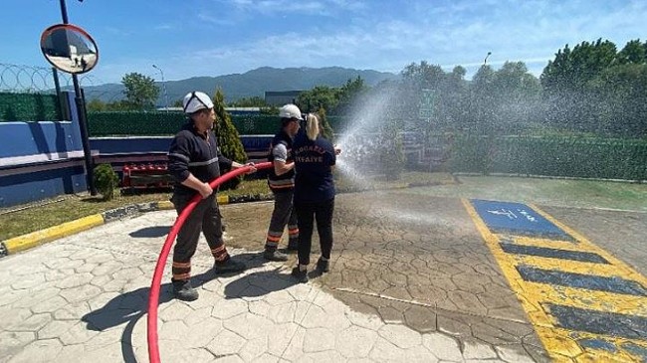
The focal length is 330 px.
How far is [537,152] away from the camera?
1250 centimetres

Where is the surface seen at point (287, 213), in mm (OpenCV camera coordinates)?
(-491, 430, 4500)

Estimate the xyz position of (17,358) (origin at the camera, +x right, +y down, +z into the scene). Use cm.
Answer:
(-260, 150, 283)

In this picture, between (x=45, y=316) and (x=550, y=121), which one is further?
(x=550, y=121)

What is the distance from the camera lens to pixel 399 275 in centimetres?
426

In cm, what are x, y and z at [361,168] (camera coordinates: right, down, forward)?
(139, -47, 1208)

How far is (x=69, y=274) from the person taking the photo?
13.9 feet

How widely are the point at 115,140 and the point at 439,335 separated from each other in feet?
33.6

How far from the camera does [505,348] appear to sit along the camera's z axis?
2.96 m

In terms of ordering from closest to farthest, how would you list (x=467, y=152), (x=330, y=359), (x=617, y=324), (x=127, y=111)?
(x=330, y=359) < (x=617, y=324) < (x=127, y=111) < (x=467, y=152)

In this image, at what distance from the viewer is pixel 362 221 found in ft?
21.6

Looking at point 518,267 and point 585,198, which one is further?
point 585,198

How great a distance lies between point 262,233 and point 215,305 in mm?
2273

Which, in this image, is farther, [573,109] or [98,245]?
[573,109]

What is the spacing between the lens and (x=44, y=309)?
3510 mm

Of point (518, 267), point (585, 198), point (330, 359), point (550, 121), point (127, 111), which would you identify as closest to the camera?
point (330, 359)

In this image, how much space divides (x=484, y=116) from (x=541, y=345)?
1711 centimetres

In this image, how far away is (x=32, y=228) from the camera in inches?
219

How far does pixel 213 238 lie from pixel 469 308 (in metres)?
3.02

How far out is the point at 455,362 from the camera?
2.78 m

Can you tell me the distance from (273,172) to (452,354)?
111 inches

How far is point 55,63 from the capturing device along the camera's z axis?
762 cm

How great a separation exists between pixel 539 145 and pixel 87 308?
14.0 metres
